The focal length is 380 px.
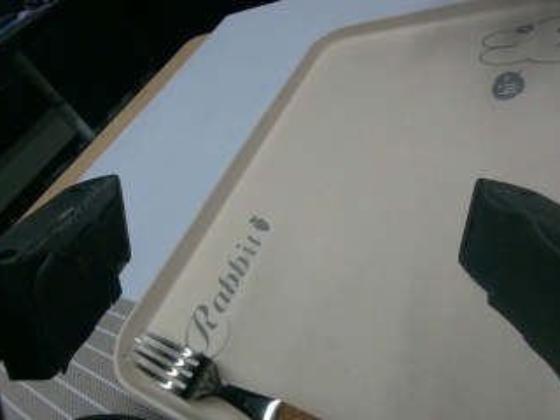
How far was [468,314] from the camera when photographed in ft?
0.566

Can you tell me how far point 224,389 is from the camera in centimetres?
18.9

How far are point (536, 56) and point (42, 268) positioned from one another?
0.325 metres

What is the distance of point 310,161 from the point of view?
0.288 meters

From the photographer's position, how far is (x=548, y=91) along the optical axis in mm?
244

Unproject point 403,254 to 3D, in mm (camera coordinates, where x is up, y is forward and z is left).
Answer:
(-24, 205, -66)

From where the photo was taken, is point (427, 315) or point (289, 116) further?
point (289, 116)

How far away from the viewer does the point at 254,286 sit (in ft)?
0.751

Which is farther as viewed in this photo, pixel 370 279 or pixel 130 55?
pixel 130 55

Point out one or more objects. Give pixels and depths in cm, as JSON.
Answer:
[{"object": "fork", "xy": [186, 371], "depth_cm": 20.5}]

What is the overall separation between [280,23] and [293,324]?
45.8 centimetres

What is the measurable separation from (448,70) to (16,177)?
5.840ft

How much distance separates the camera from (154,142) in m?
0.422

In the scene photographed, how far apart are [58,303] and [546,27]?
36.0cm

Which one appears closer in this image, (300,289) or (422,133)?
(300,289)

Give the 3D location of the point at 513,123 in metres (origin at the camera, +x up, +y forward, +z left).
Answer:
(0.054, 0.238, -0.144)

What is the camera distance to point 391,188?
0.787ft

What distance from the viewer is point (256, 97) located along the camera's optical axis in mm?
401
